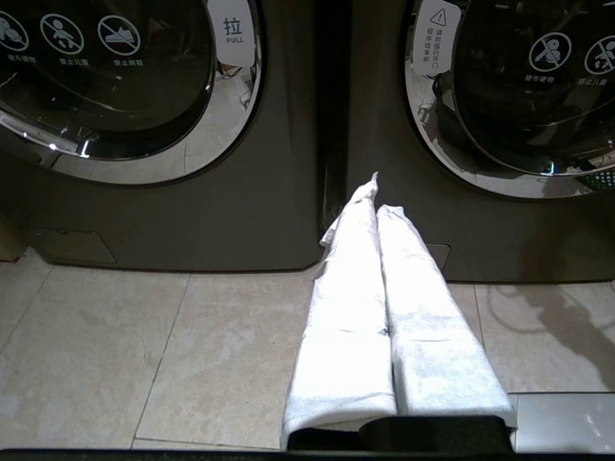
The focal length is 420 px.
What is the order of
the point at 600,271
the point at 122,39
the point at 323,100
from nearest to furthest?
the point at 122,39 → the point at 323,100 → the point at 600,271

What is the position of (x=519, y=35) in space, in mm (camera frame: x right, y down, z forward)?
(280, -257, 546)

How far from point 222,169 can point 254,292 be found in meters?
0.34

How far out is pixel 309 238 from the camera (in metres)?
0.93

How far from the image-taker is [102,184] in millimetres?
804

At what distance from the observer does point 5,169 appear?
805mm

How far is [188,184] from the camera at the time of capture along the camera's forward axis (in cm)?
80.0

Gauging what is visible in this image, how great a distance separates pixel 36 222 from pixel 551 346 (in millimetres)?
1109

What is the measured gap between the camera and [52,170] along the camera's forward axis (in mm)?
791

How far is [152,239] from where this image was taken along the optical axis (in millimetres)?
927

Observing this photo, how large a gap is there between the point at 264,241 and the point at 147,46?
440 millimetres

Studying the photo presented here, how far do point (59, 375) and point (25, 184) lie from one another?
38.3cm

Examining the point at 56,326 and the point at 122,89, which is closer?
the point at 122,89

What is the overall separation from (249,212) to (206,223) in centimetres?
9.7

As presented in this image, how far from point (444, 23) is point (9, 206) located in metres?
0.87

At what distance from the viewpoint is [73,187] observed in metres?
0.82

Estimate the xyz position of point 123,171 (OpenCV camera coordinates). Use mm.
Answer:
(-319, -103, 767)

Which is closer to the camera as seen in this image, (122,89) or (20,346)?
(122,89)

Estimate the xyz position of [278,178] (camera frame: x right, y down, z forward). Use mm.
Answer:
(-52, -95, 790)

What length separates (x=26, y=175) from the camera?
0.81 m

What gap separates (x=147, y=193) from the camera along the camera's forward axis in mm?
821

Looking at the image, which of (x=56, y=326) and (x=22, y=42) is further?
(x=56, y=326)

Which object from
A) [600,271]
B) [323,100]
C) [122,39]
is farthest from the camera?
[600,271]
